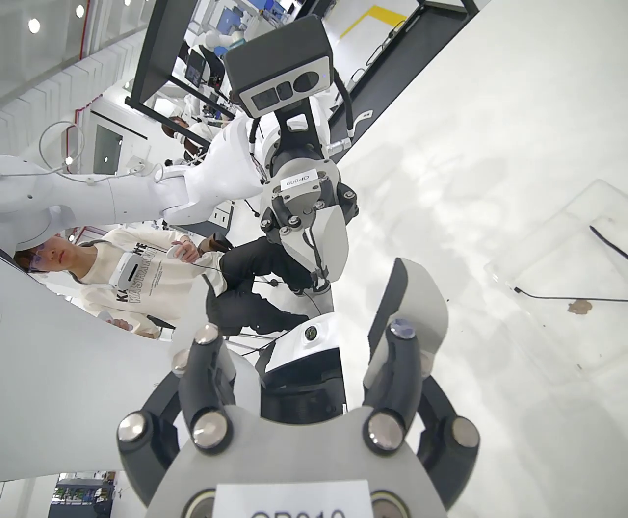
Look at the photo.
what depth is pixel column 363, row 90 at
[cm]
81.5 centimeters
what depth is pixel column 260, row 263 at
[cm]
97.6 centimeters
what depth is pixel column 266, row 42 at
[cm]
13.5 centimeters
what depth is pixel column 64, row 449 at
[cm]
25.9 centimeters
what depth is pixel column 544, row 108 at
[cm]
20.6 centimeters
